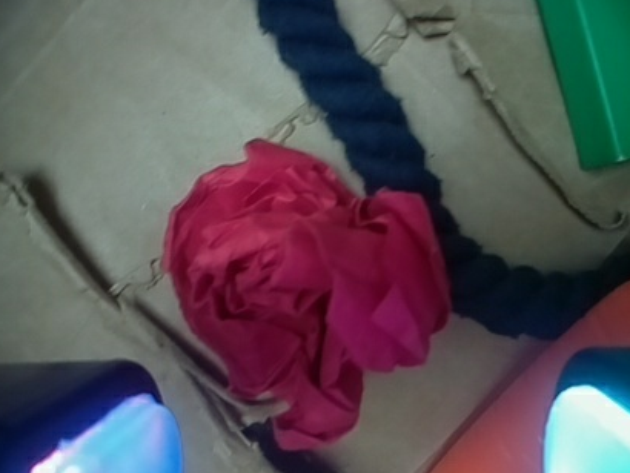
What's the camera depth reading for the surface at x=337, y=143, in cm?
13

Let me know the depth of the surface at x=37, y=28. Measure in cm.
13

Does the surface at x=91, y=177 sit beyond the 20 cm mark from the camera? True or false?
False

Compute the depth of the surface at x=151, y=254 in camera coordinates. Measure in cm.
14

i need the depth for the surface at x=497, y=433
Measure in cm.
12

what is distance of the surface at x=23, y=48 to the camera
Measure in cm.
13

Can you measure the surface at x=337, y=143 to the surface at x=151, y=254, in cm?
6

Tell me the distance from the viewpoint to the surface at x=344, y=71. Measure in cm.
12

